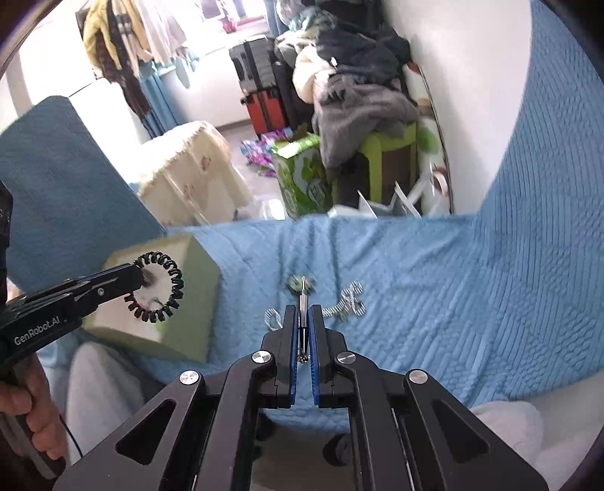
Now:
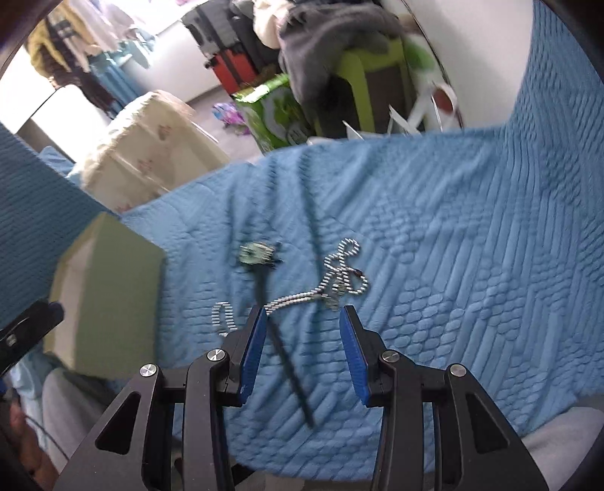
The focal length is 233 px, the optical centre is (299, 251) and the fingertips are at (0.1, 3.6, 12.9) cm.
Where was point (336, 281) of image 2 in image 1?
[347, 306]
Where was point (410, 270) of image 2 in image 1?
[390, 304]
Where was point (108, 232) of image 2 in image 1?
[192, 243]
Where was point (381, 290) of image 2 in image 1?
[371, 314]
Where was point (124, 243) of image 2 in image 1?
[201, 258]
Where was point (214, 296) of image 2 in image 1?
[265, 306]
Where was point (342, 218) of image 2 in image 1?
[353, 269]
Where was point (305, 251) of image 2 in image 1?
[329, 286]
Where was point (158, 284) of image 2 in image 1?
[216, 292]
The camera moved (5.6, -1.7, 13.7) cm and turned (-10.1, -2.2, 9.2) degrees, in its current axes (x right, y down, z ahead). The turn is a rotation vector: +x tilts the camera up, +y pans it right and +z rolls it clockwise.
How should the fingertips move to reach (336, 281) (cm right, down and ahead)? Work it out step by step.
In image 1: (347, 306)
Lens distortion: too large to triangulate
Estimated depth: about 18.9 cm
Right of the camera = (x - centre x) * depth / focal length = (336 - 299) * 18.9 / 233 = 3.0 cm
Down from the camera = (y - centre y) * depth / focal length = (281 - 251) * 18.9 / 233 = 2.4 cm
Offset = (right, down, depth) - fingertips = (3.0, 2.4, 18.9) - (0.1, 3.6, 12.9) = (2.9, -1.2, 6.0) cm
Between the fingers? no
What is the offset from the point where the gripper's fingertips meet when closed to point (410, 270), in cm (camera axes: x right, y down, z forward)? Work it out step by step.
In image 1: (390, 304)
Lens distortion: too large to triangulate
Estimated depth: about 17.7 cm
Right of the camera: about 9.2 cm
Down from the camera: about 1.5 cm
Offset = (right, down, depth) - fingertips = (9.2, 1.5, 17.7) - (0.1, 3.6, 12.9) = (9.1, -2.1, 4.8) cm
Between the fingers? no
